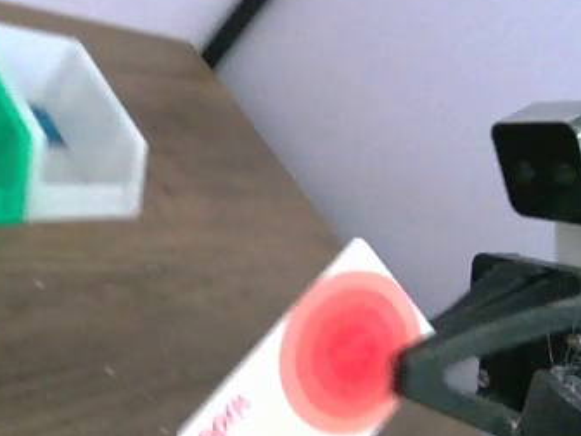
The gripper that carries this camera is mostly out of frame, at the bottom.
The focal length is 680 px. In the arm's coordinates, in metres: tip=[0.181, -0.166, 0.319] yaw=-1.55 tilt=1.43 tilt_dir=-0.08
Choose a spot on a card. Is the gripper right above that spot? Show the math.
Card: at (308, 400)
Going straight down, the gripper lands: below the image
Gap right in the image ≈ 0.079 m
Gap up in the image ≈ 0.074 m
Image right, in the arm's axes = (cos(yaw), sin(yaw)) = (cos(-1.55), sin(-1.55)) = (0.021, -1.000)
Image up, in the arm's axes = (-sin(yaw), cos(yaw)) = (1.000, 0.021)
Move = gap right * image right + gap up * image up = 0.079 * (0.021, -1.000) + 0.074 * (1.000, 0.021) = (0.076, -0.077) m
Target = tip + move = (0.181, -0.166) + (0.076, -0.077) = (0.257, -0.243) m
Length of the move = sqrt(0.076^2 + (-0.077)^2) = 0.108 m
Lined up (within 0.02 m)? 0.108 >= 0.02, so no
